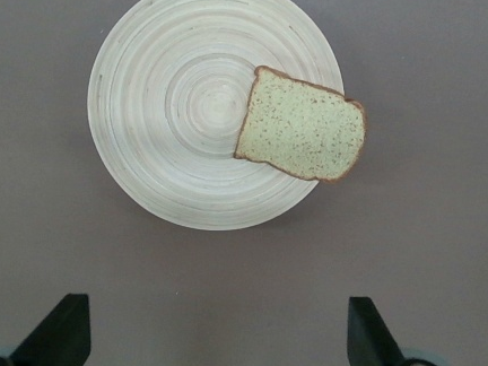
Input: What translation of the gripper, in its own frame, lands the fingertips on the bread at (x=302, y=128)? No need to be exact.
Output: 7 cm right / 4 cm up / 35 cm forward
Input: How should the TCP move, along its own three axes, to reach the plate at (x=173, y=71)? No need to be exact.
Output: 8 cm left / 11 cm up / 37 cm forward
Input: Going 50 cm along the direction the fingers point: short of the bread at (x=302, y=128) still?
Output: No
